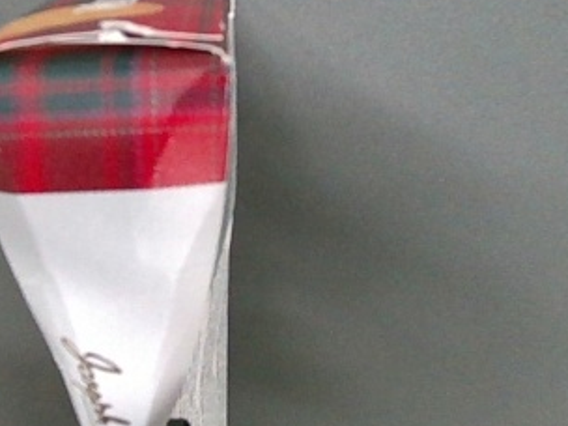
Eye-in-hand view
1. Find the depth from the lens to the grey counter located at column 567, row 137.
8.4 in
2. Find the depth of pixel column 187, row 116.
3.8 in
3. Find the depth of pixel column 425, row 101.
8.2 in
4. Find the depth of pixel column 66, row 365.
4.5 in
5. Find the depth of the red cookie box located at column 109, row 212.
4.0 in
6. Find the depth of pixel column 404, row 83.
8.2 in
